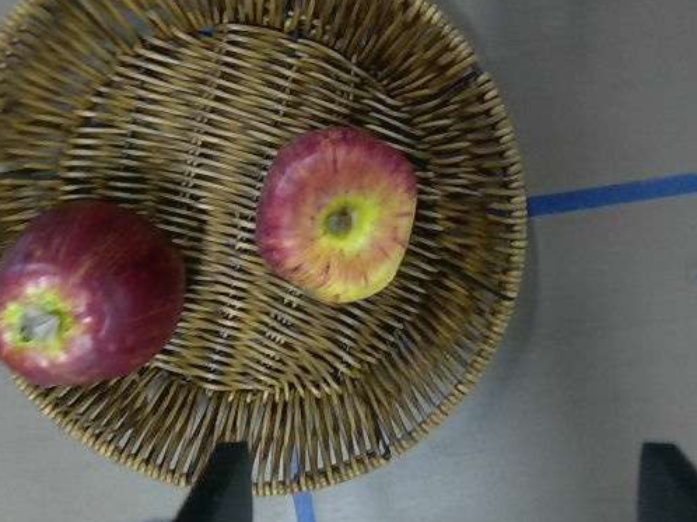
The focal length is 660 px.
how far away is the apple near <338, 213> from the camera in this shot
(in inches) Answer: 10.3
Find the depth of the basket near <388, 52>. (in inches) Answer: 11.2
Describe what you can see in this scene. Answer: A round woven basket sits on a grey surface marked with blue lines. Two apples are in view, a dark red one at the left and a lighter red-and-yellow one inside the basket. Dark gripper fingers show at the bottom edge of the picture.
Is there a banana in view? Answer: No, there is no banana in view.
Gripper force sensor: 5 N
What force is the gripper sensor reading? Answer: The gripper force sensor reads 5 N.
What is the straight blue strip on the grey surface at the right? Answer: It looks like blue tape.
is pixel <519, 353> further away than 28 inches from cam
Return a boolean. Answer: False
Would you say pixel <95, 286> sits under 14 inches away from the camera? Return a boolean. Answer: True
